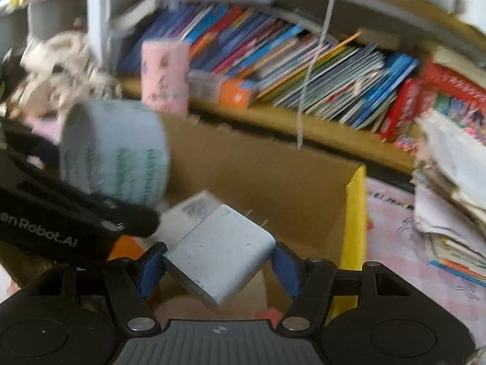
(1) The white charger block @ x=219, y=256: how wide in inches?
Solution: 1.9 inches.
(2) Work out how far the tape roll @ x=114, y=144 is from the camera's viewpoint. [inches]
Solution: 5.1 inches.
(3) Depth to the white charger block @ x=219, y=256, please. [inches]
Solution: 4.9 inches.
